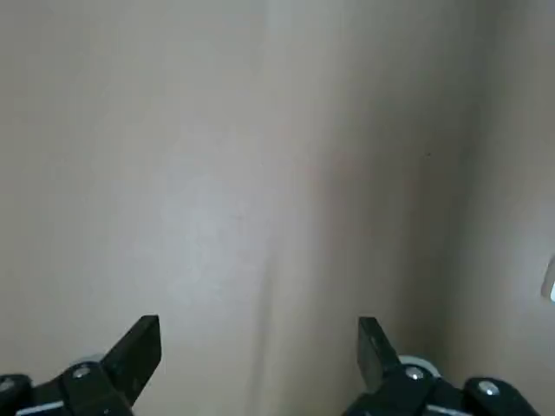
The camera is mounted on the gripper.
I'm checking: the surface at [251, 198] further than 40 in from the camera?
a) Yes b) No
b
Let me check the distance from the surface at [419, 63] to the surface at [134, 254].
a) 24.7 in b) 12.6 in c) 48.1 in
a
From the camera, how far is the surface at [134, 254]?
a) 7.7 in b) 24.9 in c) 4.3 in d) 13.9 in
b
